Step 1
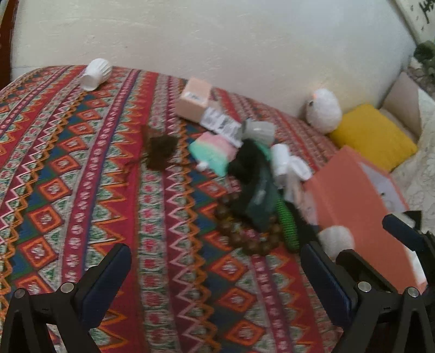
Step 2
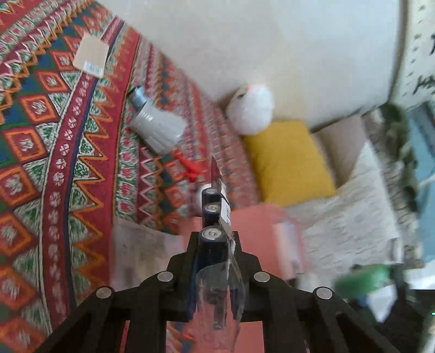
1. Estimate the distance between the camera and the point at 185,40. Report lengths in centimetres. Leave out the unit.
37
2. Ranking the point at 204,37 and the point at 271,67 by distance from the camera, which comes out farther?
point at 271,67
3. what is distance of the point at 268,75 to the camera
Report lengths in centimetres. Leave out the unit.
54
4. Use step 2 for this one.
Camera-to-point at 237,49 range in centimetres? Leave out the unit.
42
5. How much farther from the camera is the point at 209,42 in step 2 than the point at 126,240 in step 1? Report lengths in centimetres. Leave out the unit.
25
